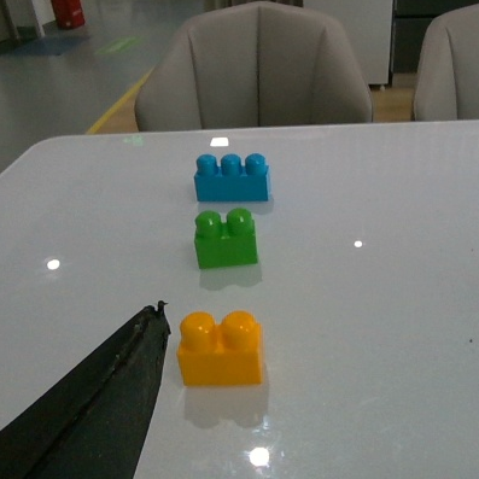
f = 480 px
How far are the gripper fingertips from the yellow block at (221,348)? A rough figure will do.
293 millimeters
